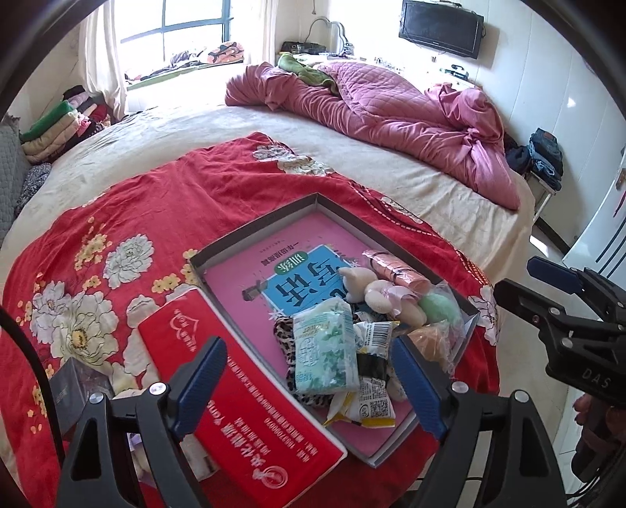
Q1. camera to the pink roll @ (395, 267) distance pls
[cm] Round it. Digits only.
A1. 26

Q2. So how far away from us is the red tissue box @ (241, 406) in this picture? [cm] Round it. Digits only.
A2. 14

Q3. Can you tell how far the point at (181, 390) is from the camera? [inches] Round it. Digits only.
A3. 3

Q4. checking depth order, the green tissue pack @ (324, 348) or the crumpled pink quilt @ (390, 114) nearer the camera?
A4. green tissue pack

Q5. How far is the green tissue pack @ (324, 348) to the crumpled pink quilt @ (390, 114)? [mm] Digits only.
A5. 737

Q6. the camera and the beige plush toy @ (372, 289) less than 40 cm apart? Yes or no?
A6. Yes.

